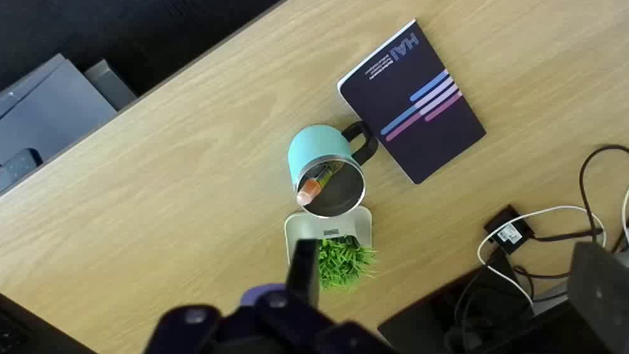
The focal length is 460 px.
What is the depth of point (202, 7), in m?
1.205
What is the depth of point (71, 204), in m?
0.644
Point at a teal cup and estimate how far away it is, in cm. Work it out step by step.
Location: (319, 148)
Edge pixels: (330, 126), (337, 215)
Span in the image = sqrt((337 - 330)^2 + (215 - 126)^2) = 89 px
True span: about 12.3 cm
Depth = focal length * true span / span in the image = 460 * 12.3 / 89 = 63.6 cm
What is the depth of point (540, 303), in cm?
96.2
